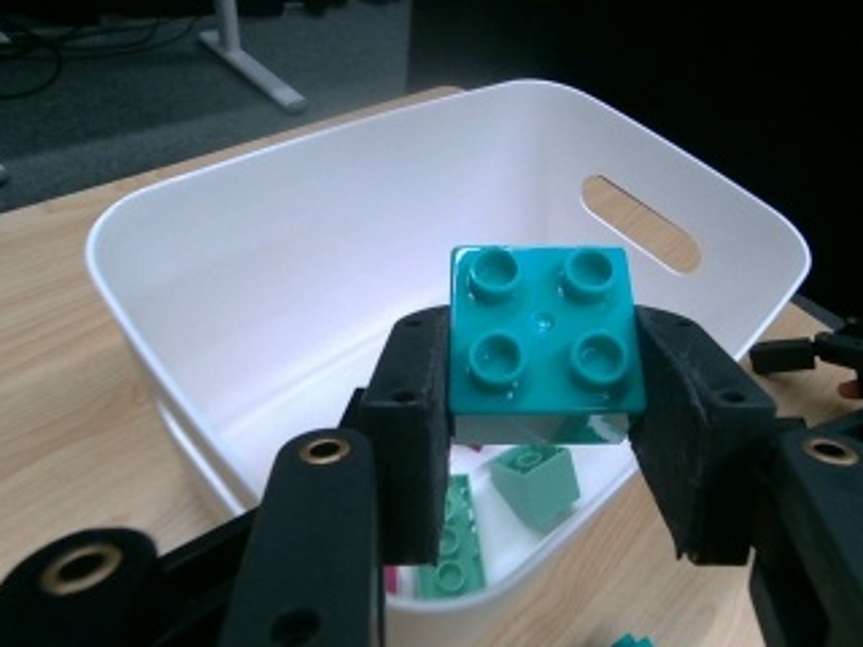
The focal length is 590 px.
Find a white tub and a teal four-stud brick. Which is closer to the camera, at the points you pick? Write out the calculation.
White tub: at (246, 254), depth ≈ 25.4 cm
Teal four-stud brick: at (546, 346), depth ≈ 9.8 cm
Comparison: 9.8 < 25.4
Closer to the camera: teal four-stud brick
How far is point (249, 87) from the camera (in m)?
1.736
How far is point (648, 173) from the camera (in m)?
0.317
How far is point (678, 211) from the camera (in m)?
0.314
